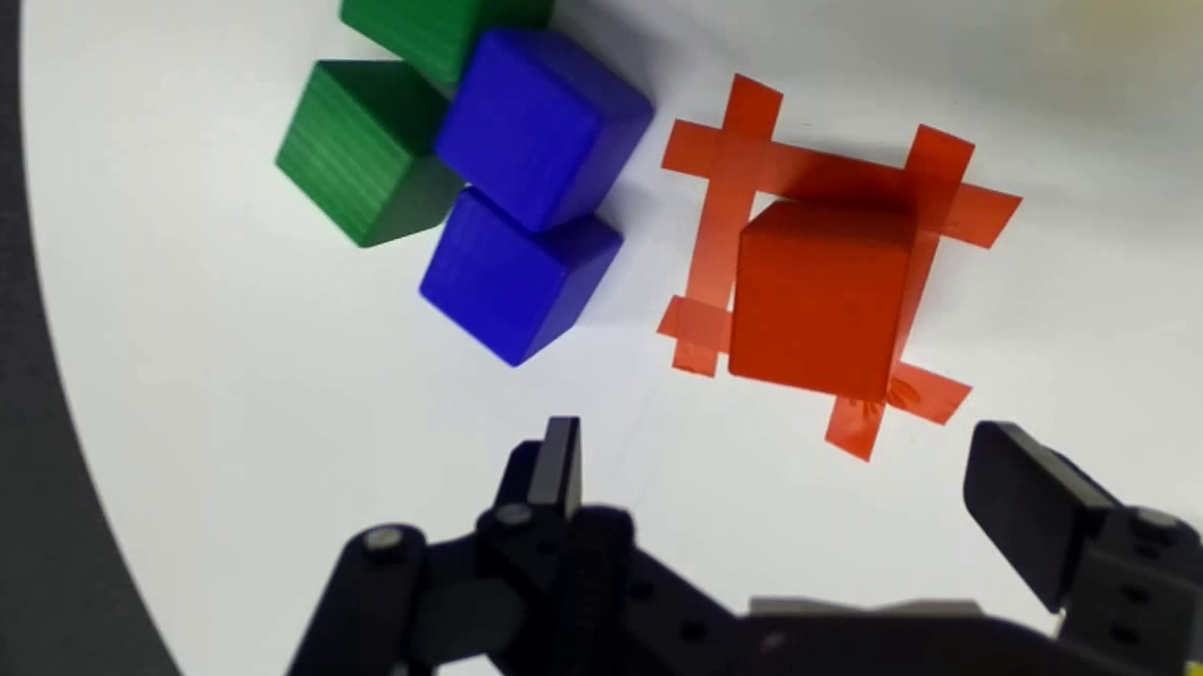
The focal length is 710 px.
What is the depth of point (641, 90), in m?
0.260
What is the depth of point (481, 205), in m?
0.246
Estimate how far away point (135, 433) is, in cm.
47.8
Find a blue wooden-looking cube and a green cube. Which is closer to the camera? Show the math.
Blue wooden-looking cube: at (547, 118), depth ≈ 22.4 cm
Green cube: at (358, 160), depth ≈ 25.9 cm
Compare the depths: 22.4 < 25.9
Answer: blue wooden-looking cube
